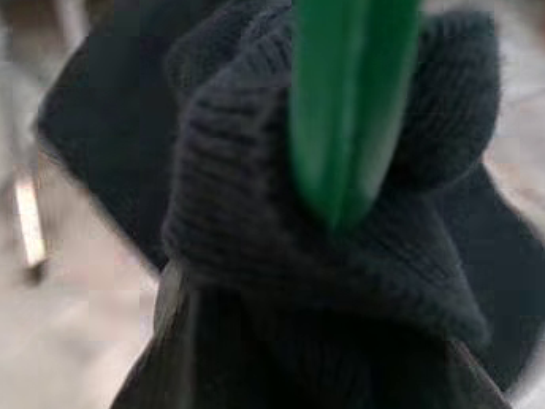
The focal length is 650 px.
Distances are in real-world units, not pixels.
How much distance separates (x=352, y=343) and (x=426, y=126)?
2.2cm

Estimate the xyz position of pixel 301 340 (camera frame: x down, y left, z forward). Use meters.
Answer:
(0.013, -0.003, 0.061)

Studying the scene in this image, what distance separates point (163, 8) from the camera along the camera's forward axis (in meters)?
0.121

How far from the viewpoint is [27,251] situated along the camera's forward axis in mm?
988

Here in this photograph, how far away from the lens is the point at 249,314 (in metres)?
0.064

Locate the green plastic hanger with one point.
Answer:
[357, 10]

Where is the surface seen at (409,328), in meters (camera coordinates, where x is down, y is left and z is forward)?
(0.012, -0.014, 0.064)

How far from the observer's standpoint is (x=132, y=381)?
0.068 metres

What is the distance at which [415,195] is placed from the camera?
0.067 metres

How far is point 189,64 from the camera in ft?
0.314

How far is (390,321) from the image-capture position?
6.3cm

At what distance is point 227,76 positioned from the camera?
0.209 ft
